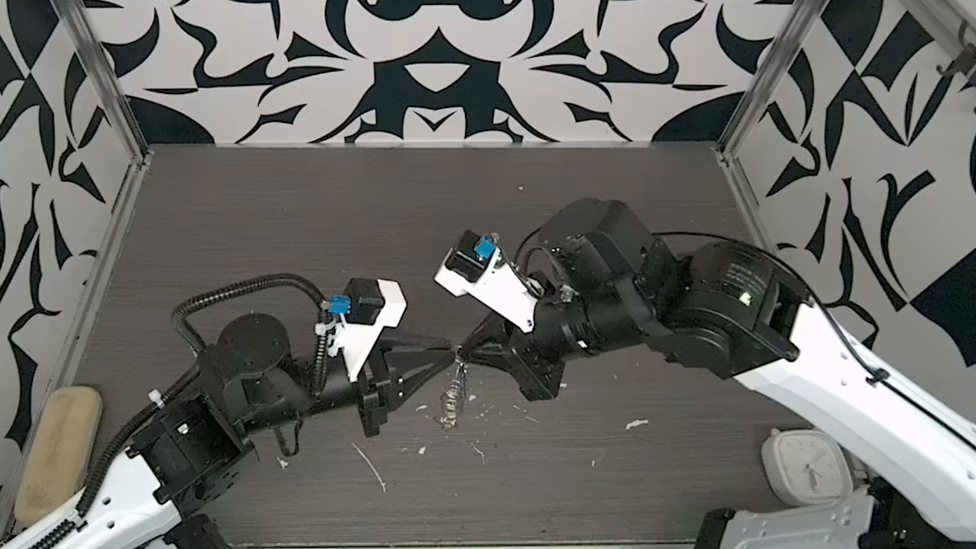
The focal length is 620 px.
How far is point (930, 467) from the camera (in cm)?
39.7
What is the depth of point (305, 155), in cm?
125.8
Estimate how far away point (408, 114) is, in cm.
121.8
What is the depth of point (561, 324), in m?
0.504
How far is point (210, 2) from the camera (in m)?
1.031
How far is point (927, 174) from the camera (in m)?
0.806
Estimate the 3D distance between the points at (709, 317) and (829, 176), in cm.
75.9
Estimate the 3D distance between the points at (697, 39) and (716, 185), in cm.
28.9
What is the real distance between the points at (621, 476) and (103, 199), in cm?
99.4
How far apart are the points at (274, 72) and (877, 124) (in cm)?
96.2
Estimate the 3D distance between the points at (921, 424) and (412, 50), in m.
0.887
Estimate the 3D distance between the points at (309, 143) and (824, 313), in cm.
99.1
